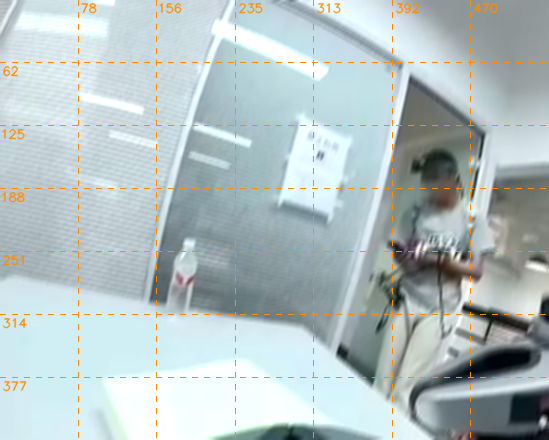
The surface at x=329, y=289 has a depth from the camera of 1.63 m.
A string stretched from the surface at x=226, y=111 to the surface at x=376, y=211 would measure 0.98 m.
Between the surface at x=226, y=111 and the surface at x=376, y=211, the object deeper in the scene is the surface at x=376, y=211.
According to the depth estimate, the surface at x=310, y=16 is 1.58 m from the camera.
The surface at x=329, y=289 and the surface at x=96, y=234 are 1.24 m apart.
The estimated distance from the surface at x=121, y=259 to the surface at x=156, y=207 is 0.29 m.
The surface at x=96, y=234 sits 1.25 m from the camera.
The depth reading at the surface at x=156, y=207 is 1.34 m.
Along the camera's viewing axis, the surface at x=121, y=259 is 1.29 m out.
